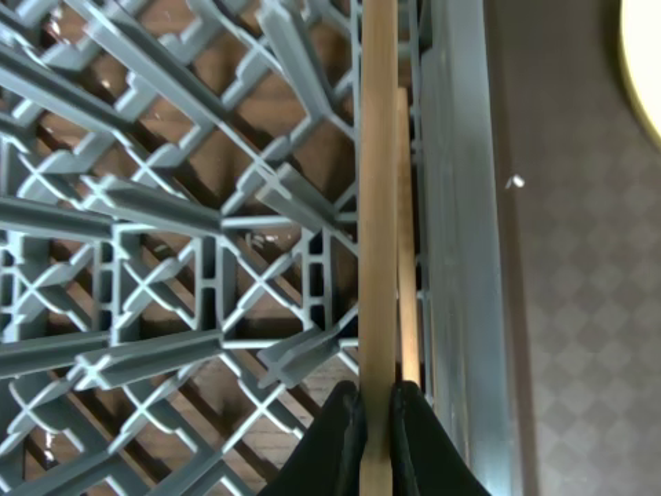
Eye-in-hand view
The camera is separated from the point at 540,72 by 8 in.
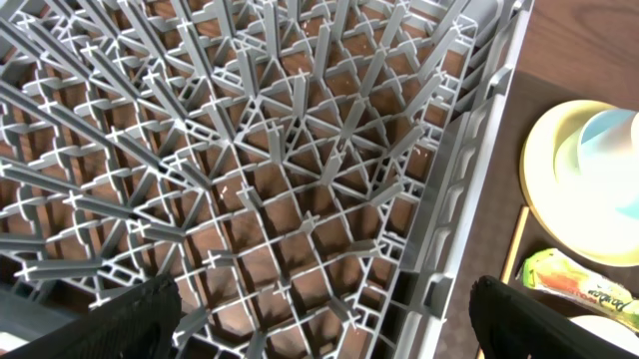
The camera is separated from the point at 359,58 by 14 in.
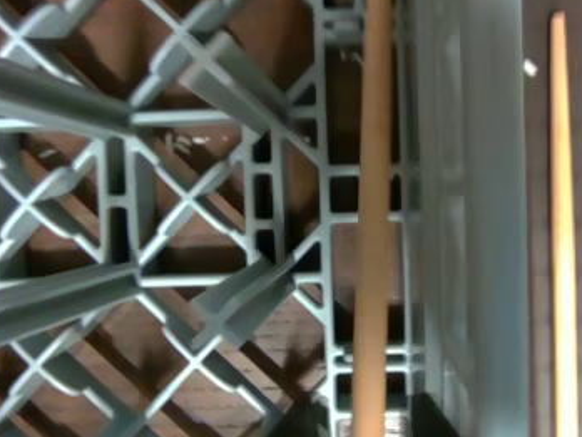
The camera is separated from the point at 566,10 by 7 in.
